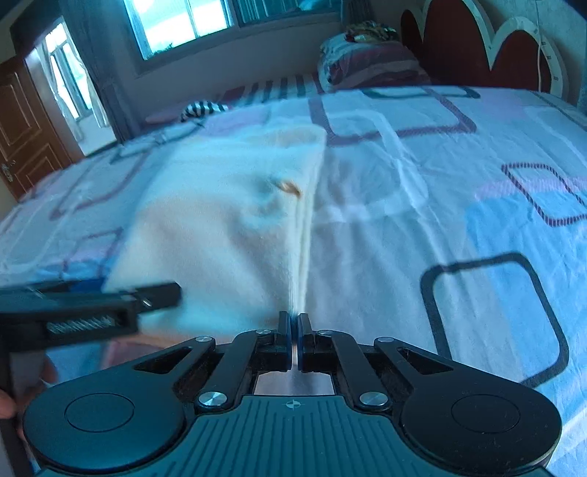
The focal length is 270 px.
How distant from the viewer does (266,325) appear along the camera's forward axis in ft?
0.50

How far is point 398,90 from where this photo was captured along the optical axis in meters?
0.43

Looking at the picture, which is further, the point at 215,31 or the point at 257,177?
the point at 215,31

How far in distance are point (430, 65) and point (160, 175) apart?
63.17 inches

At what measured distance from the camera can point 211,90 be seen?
1719mm

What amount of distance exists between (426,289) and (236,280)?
0.13 metres

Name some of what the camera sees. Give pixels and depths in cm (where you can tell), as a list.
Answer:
- brown door (26, 128)
- garment (220, 220): 21.0 cm

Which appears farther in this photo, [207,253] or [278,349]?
[207,253]

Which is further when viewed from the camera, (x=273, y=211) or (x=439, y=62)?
(x=439, y=62)

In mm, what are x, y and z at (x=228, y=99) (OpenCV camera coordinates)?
(-410, -998, 1551)

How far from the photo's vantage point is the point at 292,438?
0.148 ft

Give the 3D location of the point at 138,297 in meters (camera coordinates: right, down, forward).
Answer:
(-0.091, 0.026, 0.145)

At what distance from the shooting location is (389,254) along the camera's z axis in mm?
200

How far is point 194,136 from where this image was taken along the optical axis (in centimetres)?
44.8

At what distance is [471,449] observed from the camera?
34 millimetres

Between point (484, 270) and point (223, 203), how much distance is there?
0.21m

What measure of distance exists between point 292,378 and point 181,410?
0.368 feet

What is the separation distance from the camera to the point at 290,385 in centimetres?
14.9
